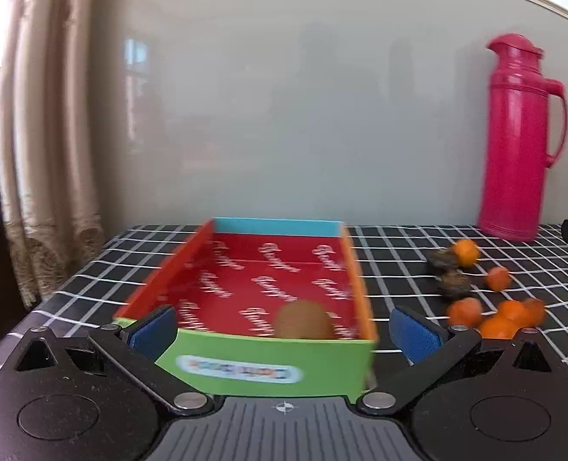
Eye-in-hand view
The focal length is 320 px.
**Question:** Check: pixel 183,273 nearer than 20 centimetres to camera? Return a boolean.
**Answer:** false

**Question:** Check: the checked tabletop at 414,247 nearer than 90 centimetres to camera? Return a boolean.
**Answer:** true

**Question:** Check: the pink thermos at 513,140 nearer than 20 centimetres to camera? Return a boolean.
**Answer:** false

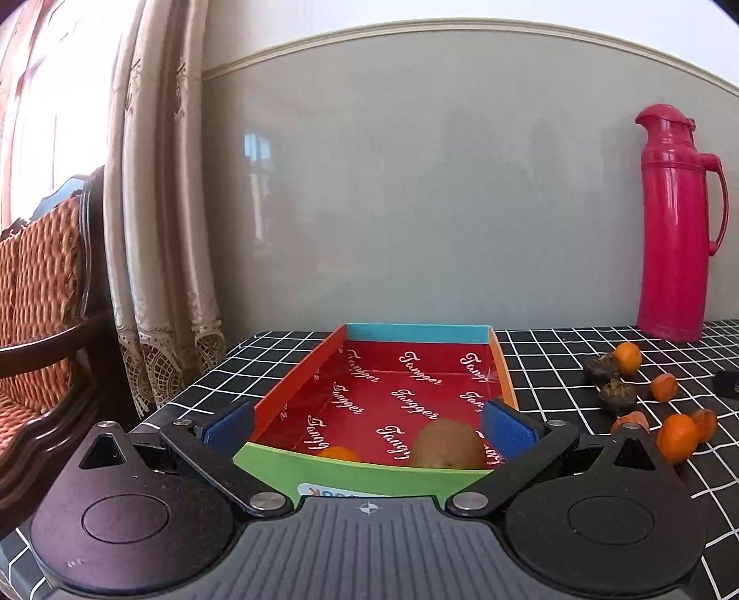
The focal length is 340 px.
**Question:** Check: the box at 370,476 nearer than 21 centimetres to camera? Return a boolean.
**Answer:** true

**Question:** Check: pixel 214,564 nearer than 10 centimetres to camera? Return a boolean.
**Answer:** true

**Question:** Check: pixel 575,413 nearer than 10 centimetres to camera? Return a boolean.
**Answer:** false

